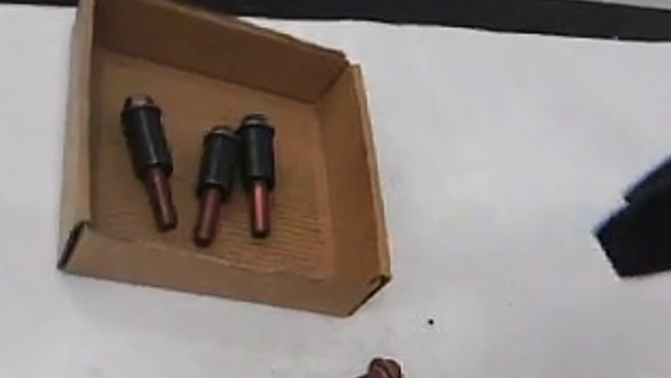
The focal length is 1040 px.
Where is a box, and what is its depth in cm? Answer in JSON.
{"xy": [212, 68], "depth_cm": 58.0}
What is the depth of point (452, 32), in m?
0.731
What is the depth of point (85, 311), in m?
0.469
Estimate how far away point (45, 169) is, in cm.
50.1
